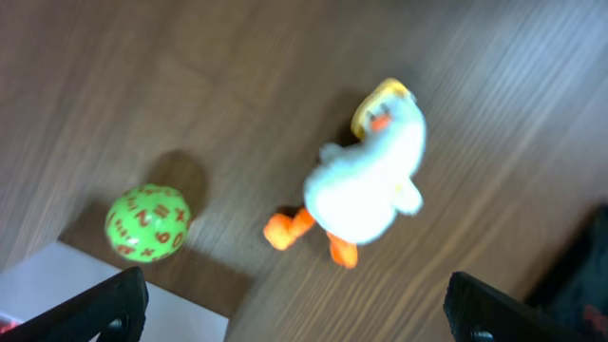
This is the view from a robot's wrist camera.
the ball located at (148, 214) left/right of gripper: Left.
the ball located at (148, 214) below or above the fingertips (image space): Above.
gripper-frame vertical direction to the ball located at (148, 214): Down.
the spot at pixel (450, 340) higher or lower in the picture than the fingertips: Lower.
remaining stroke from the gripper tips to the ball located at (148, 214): 13.1 cm.
